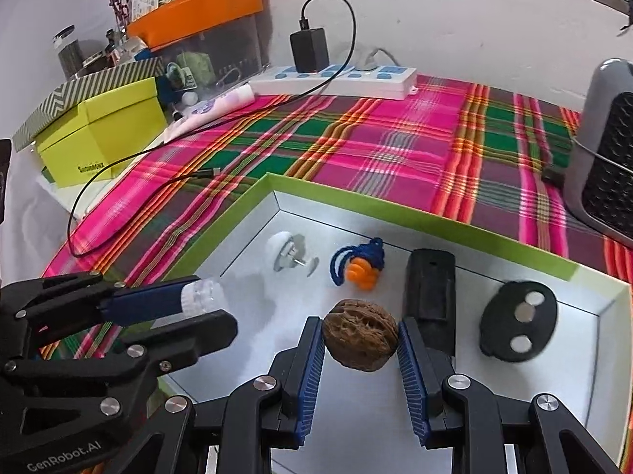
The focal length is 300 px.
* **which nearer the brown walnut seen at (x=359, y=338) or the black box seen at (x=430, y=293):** The brown walnut
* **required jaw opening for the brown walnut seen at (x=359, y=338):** 1.1 inches
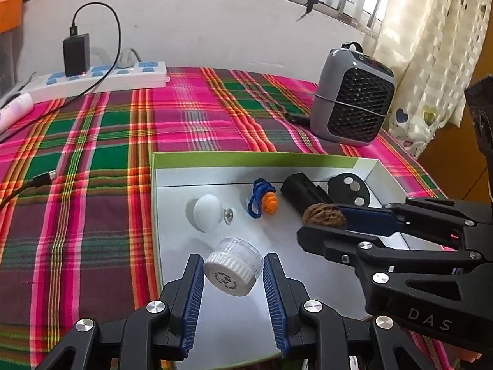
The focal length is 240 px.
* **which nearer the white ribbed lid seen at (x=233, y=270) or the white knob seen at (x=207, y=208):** The white ribbed lid
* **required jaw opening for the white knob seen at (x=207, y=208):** 1.0 inches
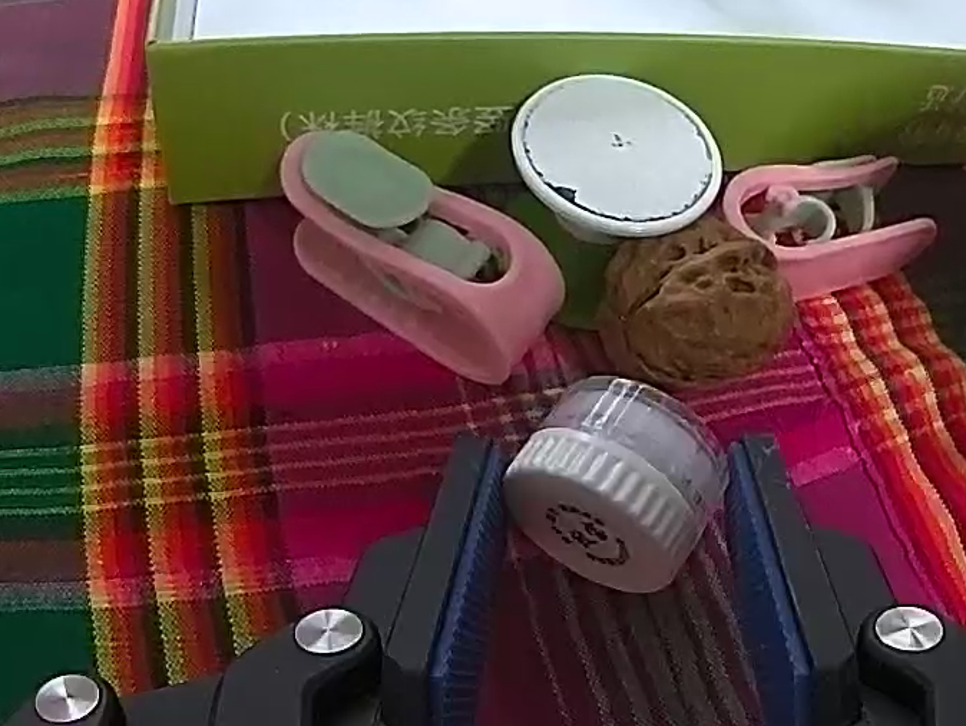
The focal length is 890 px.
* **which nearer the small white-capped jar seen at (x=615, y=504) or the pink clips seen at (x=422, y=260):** The small white-capped jar
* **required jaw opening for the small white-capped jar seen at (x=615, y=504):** 1.0 inches
